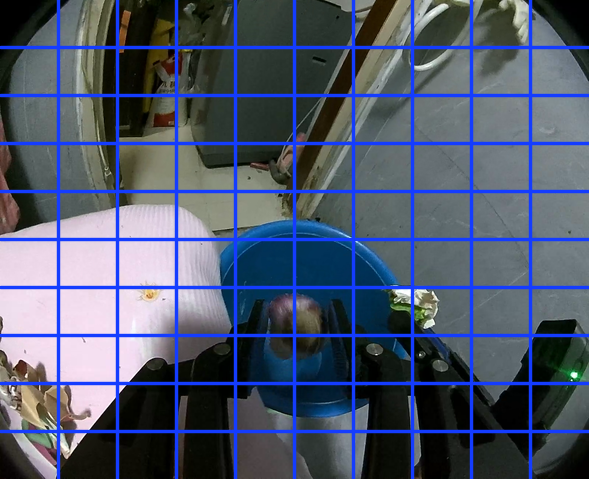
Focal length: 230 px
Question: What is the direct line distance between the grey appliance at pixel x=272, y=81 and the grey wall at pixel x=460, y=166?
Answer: I get 73.3 centimetres.

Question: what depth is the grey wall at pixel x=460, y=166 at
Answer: Depth: 44.1 centimetres.

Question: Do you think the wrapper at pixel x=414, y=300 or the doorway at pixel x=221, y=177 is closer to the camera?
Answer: The wrapper is the nearer one.

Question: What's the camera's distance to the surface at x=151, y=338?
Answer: Approximately 10.7 centimetres.

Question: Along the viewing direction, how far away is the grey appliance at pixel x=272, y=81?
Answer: I'd say 71.2 centimetres.

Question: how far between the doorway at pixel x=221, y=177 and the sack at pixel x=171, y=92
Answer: roughly 67.8 centimetres

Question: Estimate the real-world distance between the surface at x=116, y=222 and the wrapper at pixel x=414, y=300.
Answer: I'd say 24.2 centimetres.

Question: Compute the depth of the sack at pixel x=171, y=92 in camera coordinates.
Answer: The sack at pixel x=171, y=92 sits about 91.8 centimetres away.

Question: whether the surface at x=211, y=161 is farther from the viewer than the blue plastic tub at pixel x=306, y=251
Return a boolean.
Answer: true

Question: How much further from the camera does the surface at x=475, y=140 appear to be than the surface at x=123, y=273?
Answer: About 26.2 centimetres further away.

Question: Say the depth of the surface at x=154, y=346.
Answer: Roughly 10.5 centimetres.

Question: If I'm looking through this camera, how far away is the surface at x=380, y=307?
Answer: Looks like 31.9 centimetres.

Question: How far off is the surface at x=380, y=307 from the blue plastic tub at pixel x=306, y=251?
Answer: That's roughly 15.0 centimetres.

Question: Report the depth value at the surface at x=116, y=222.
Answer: Depth: 14.6 centimetres.

